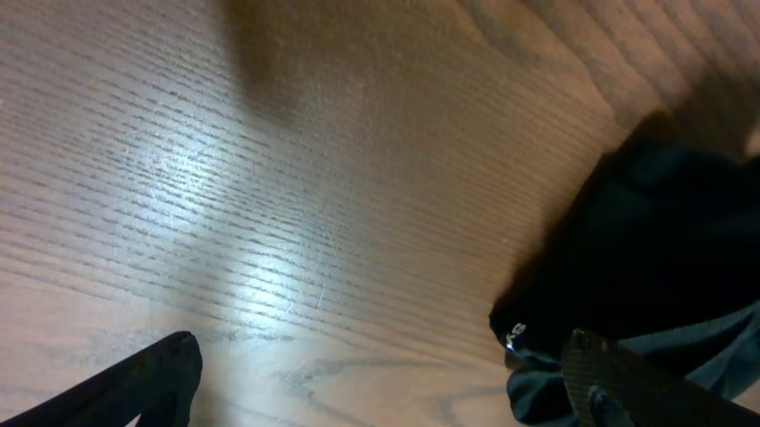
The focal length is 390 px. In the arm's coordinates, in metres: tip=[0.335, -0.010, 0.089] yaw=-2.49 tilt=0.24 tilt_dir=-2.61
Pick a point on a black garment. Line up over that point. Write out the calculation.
Black garment: pixel (645, 278)
Going straight down, the gripper lands at: (330, 187)
Error right in the picture ≈ 0.183 m
Error up in the picture ≈ -0.067 m
Picture right, in the arm's axes = (cos(yaw), sin(yaw)) = (cos(-2.49), sin(-2.49)) = (-0.795, -0.606)
Picture up, in the arm's axes = (-sin(yaw), cos(yaw)) = (0.606, -0.795)
Move = error right * picture right + error up * picture up = 0.183 * (-0.795, -0.606) + (-0.067) * (0.606, -0.795) = (-0.186, -0.058) m
Goal = tip + move = (0.335, -0.010) + (-0.186, -0.058) = (0.149, -0.068) m
Distance to move = sqrt((-0.186)^2 + (-0.058)^2) = 0.195 m
Lined up before the move (within 0.02 m)? 0.195 >= 0.02, so no
